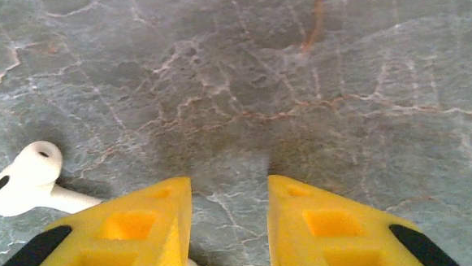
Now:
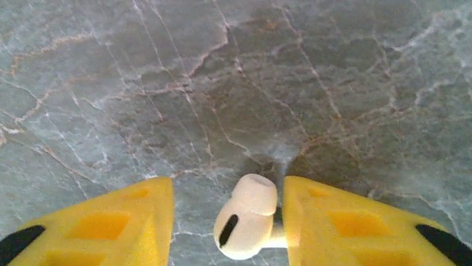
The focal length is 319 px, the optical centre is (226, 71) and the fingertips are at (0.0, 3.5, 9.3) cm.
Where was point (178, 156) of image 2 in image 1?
out of view
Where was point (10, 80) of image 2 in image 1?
out of view
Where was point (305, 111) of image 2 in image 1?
[97, 123]
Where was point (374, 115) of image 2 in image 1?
[151, 126]
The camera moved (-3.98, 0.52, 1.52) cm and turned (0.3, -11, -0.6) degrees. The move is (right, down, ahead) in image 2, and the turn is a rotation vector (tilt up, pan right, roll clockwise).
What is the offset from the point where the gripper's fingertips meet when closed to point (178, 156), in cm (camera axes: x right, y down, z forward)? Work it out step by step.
Same point in image 1: out of view, so can't triangulate
Depth by eye ≈ 10.1 cm
Right of the camera = (x − centre x) × depth / focal length = (178 − 226) × 10.1 / 319 = -1.5 cm
Down from the camera = (y − centre y) × depth / focal length = (156 − 71) × 10.1 / 319 = 2.7 cm
From the fingertips = (right, down, depth) − fingertips = (-1.5, 2.7, 10.1) − (0.0, 3.5, 9.3) = (-1.5, -0.8, 0.8) cm
Would the fingertips close on that exact spot? maybe
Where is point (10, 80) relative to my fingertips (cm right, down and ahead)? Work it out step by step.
Same point in image 1: out of view, so can't triangulate
Depth by eye ≈ 11.2 cm
Right of the camera = (x − centre x) × depth / focal length = (10 − 226) × 11.2 / 319 = -7.6 cm
Down from the camera = (y − centre y) × depth / focal length = (80 − 71) × 11.2 / 319 = 0.3 cm
From the fingertips = (right, down, depth) − fingertips = (-7.6, 0.3, 11.2) − (0.0, 3.5, 9.3) = (-7.6, -3.2, 1.9) cm
Would the fingertips close on that exact spot? no
